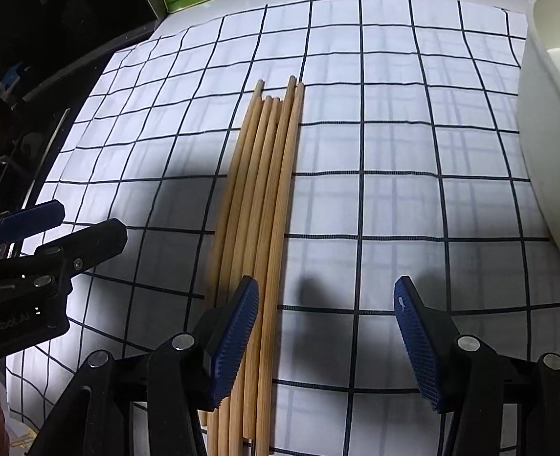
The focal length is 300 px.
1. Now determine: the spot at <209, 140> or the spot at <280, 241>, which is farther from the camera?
the spot at <209, 140>
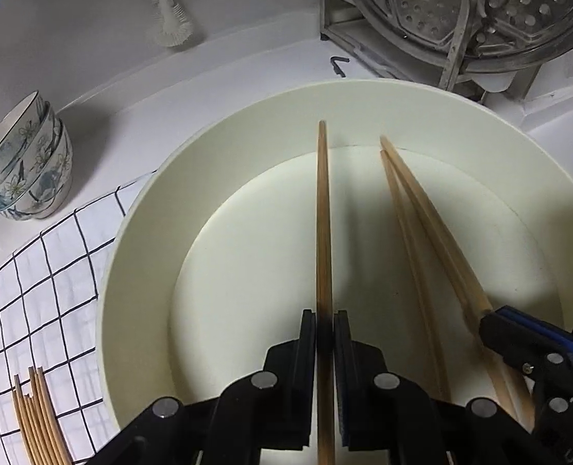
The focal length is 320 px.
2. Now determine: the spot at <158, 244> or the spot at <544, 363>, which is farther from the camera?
the spot at <158, 244>
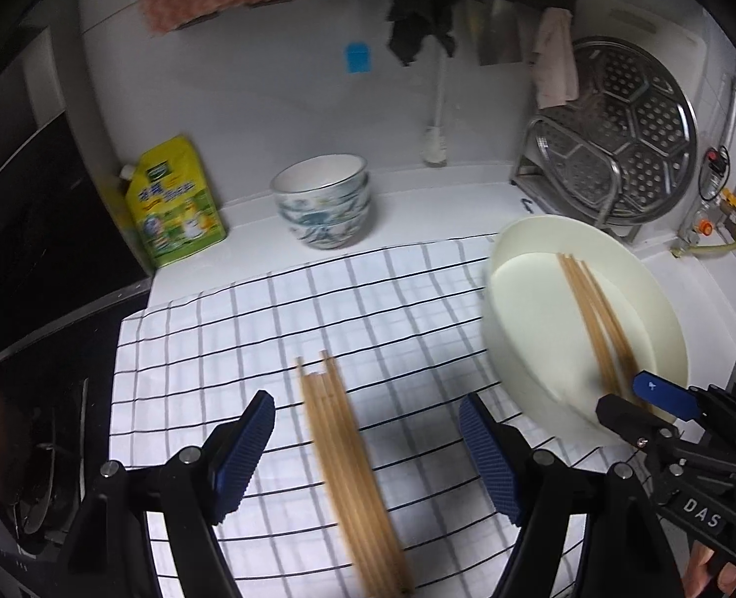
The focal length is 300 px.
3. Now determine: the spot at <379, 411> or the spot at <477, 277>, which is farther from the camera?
the spot at <477, 277>
